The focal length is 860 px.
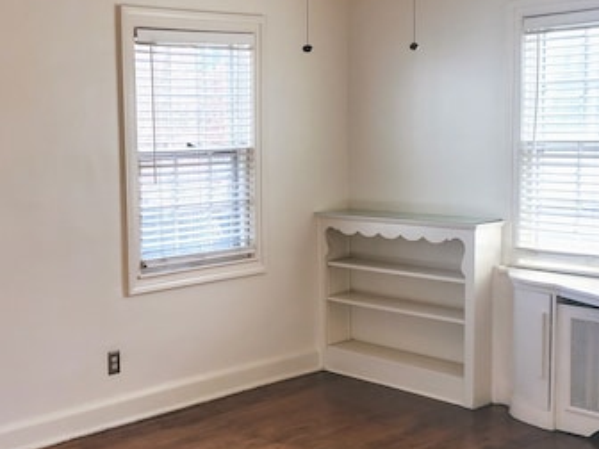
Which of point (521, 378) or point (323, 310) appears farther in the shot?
point (323, 310)

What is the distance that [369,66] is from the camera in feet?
18.5

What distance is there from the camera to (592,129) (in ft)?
15.3

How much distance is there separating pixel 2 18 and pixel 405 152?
8.56 ft

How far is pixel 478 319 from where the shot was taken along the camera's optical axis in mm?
4863

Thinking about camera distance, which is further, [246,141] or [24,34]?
[246,141]

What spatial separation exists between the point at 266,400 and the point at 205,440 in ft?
2.40

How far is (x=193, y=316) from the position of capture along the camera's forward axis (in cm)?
491

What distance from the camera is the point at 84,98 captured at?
4283 mm

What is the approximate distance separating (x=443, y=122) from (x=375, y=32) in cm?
77

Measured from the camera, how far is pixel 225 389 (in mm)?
5087

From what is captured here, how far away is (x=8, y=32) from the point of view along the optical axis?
13.0 ft

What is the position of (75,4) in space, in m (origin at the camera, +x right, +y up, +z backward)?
(-1.11, 1.10, -4.21)

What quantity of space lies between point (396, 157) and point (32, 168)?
93.6 inches

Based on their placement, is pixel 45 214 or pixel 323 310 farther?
pixel 323 310

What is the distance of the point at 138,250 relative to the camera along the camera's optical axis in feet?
15.0

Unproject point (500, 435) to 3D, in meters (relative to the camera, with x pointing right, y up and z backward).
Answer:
(1.00, -1.07, -4.49)

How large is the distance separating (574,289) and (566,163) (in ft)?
2.47

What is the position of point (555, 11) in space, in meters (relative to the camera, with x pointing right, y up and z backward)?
(1.32, 1.11, -4.72)

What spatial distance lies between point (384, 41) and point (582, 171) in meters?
1.51

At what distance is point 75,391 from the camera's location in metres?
4.36
